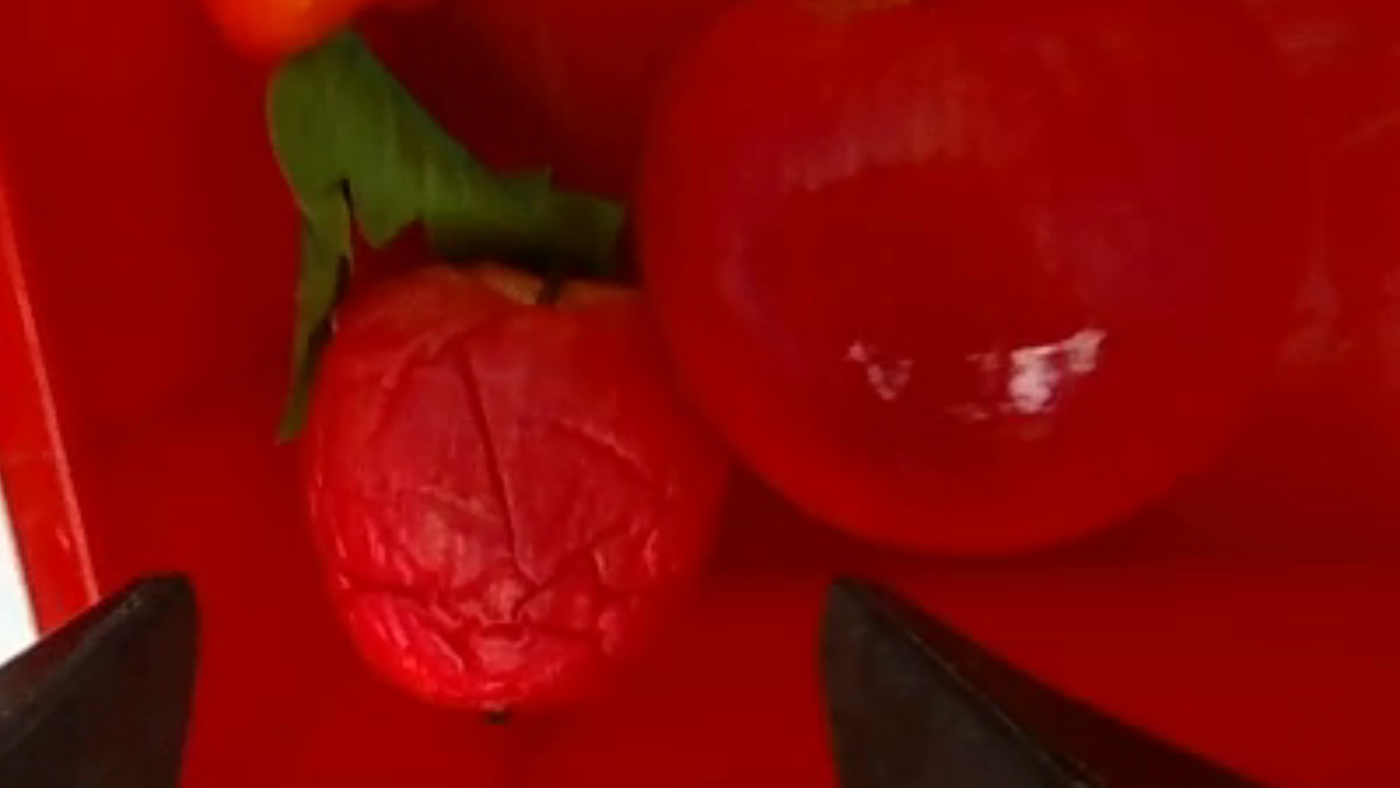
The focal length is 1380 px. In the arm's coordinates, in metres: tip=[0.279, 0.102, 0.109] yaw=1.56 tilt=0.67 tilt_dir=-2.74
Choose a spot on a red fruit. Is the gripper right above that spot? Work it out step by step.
Red fruit: at (516, 478)
Going straight down, the gripper lands at: (583, 511)
Offset right in the picture ≈ -0.008 m
Offset up in the picture ≈ 0.005 m
Picture right, in the arm's axes = (cos(yaw), sin(yaw)) = (cos(1.56), sin(1.56)) = (0.011, 1.000)
Picture up, in the arm's axes = (-sin(yaw), cos(yaw)) = (-1.000, 0.011)
Move = offset right × picture right + offset up × picture up = -0.008 × (0.011, 1.000) + 0.005 × (-1.000, 0.011) = (-0.005, -0.008) m
Goal = tip + move = (0.279, 0.102) + (-0.005, -0.008) = (0.274, 0.094) m
Distance to move = √((-0.005)² + (-0.008)²) = 0.009 m
Lined up (within 0.02 m)? 0.009 < 0.02, so yes
